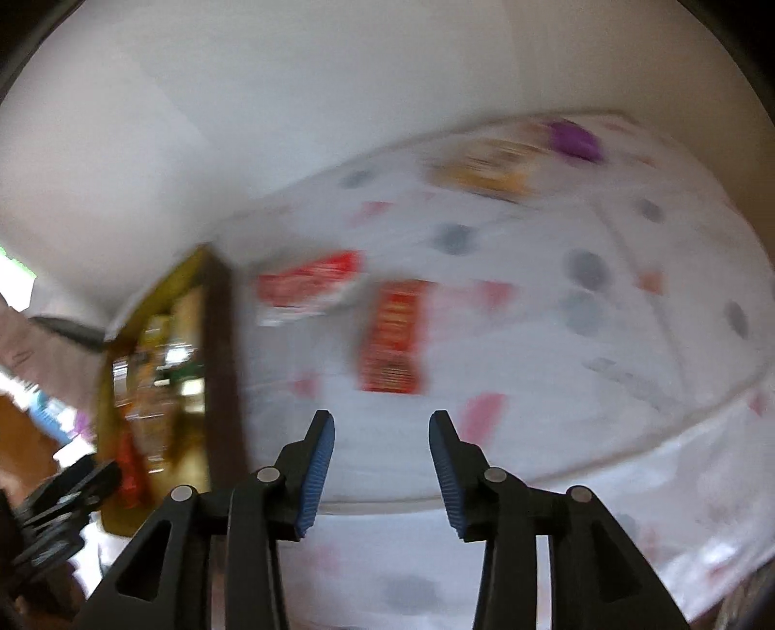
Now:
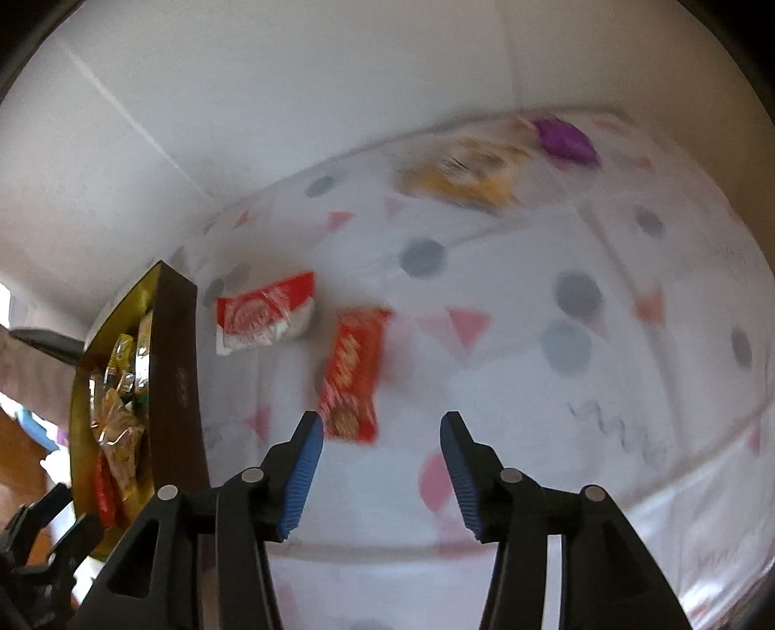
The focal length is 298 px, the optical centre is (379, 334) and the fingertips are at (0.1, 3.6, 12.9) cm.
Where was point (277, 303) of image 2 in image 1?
[322, 277]
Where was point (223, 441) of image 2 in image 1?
[267, 407]
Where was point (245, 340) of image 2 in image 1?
[289, 312]
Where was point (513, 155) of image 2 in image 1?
[529, 152]
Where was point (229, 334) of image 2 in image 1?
[272, 307]
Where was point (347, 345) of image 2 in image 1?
[390, 311]
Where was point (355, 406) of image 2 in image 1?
[402, 362]
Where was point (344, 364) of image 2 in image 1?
[389, 327]
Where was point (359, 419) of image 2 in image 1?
[405, 374]
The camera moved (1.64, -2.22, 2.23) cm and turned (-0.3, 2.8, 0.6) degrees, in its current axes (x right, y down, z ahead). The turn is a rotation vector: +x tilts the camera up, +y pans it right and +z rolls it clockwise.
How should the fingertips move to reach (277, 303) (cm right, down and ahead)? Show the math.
In image 1: (322, 277)
Lens distortion: too large to triangulate
Depth by eye ≈ 19.4 cm
Right of the camera ≈ -6.9 cm
Down from the camera ≈ -2.1 cm
Offset = (right, down, depth) − fingertips = (-6.9, -2.1, 19.4) − (0.1, 3.6, 12.9) = (-7.0, -5.7, 6.5) cm
Between the fingers? no
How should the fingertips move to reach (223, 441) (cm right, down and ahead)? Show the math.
In image 1: (267, 407)
Lens distortion: too large to triangulate
Depth by eye ≈ 18.2 cm
Right of the camera ≈ -11.2 cm
Down from the camera ≈ 7.6 cm
Offset = (right, down, depth) − fingertips = (-11.2, 7.6, 18.2) − (0.1, 3.6, 12.9) = (-11.3, 4.0, 5.3) cm
Between the fingers? no
